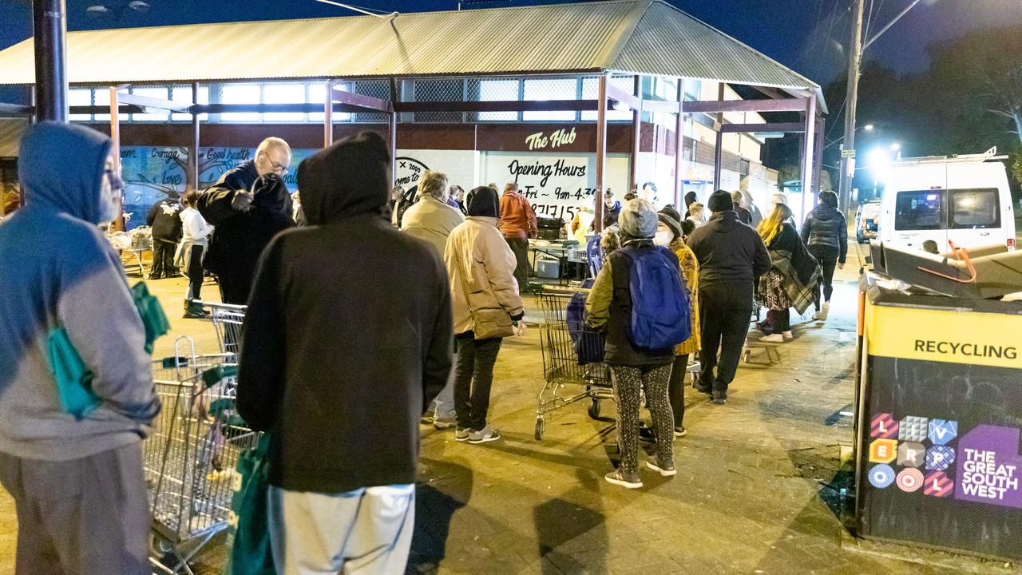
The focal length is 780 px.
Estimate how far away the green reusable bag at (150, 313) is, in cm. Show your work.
Endpoints: (136, 283), (152, 352)
Physical size ≈ 23.8 cm
Size in the image = sqrt((152 - 136)^2 + (352 - 283)^2) = 71 px
Depth = focal length * physical size / size in the image = 780 * 23.8 / 71 = 261.5 cm
